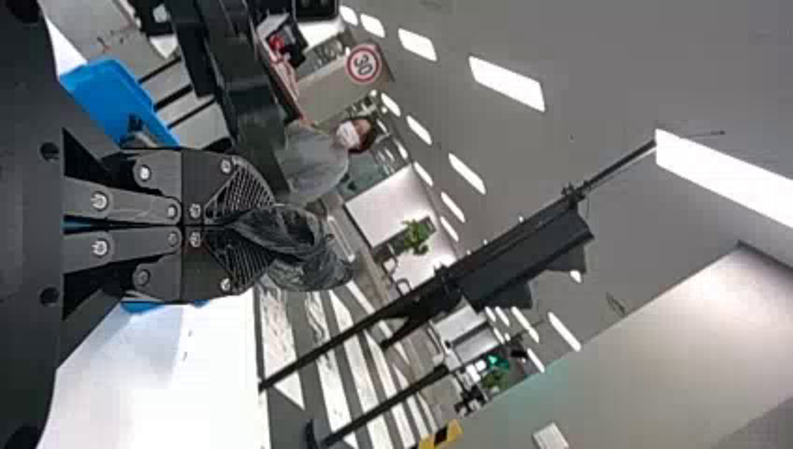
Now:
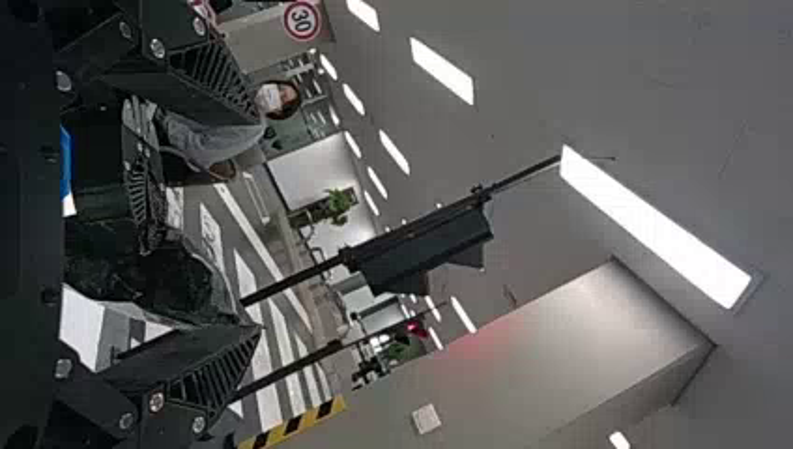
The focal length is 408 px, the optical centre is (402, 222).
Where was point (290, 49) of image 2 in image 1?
[354, 94]
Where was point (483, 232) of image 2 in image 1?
[583, 233]
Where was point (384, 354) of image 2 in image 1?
[483, 382]
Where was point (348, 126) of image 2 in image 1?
[417, 157]
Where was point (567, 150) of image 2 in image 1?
[661, 134]
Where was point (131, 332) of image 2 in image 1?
hidden
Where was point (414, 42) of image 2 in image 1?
[473, 60]
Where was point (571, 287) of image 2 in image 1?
[690, 284]
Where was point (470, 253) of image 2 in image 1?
[572, 256]
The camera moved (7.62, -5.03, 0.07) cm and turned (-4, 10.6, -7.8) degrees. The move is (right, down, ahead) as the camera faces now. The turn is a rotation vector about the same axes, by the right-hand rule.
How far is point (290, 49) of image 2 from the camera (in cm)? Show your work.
Same point in image 1: (354, 94)
Lens distortion: small
Corrected for the turn = (354, 94) rotated by (4, -10.6, 7.8) degrees = (294, 46)
Disparity in x = 294 - 290 = 4 px, too small to triangulate
Estimated depth ≈ 716.7 cm
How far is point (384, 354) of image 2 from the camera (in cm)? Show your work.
Same point in image 1: (483, 382)
Lens distortion: small
Corrected for the turn = (483, 382) rotated by (4, -10.6, 7.8) degrees = (386, 352)
Disparity in x = 386 - 384 = 2 px, too small to triangulate
Estimated depth ≈ 842.4 cm
